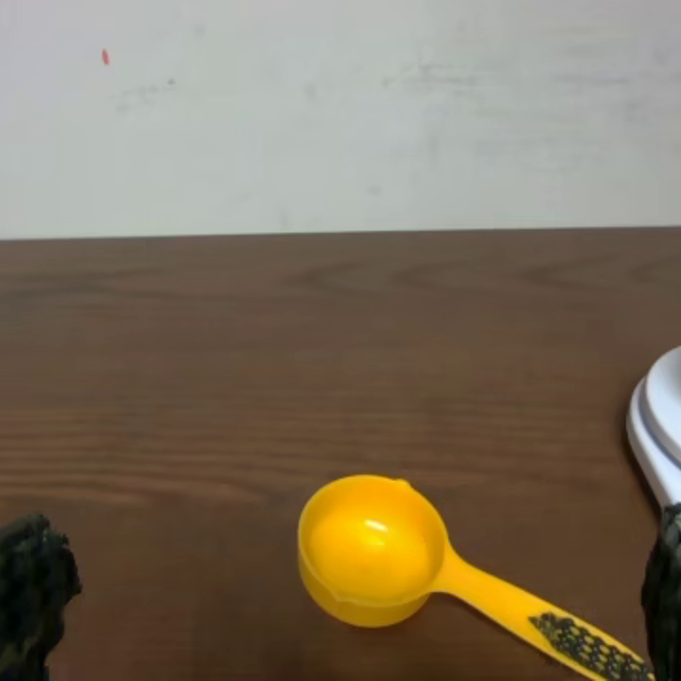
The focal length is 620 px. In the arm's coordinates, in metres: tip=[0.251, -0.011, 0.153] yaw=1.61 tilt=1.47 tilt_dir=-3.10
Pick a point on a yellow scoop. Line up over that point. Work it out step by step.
Yellow scoop: pixel (381, 558)
Where the gripper would land: below the image
Gap right in the image ≈ 0.007 m
Gap up in the image ≈ 0.123 m
Image right, in the arm's axes = (cos(yaw), sin(yaw)) = (cos(1.61), sin(1.61)) = (-0.039, 0.999)
Image up, in the arm's axes = (-sin(yaw), cos(yaw)) = (-0.999, -0.039)
Move = gap right × image right + gap up × image up = 0.007 × (-0.039, 0.999) + 0.123 × (-0.999, -0.039) = (-0.123, 0.002) m
Goal = tip + move = (0.251, -0.011) + (-0.123, 0.002) = (0.128, -0.009) m
Length of the move = √((-0.123)² + 0.002²) = 0.123 m
Lined up before the move (within 0.02 m)? 0.123 ≥ 0.02, so no
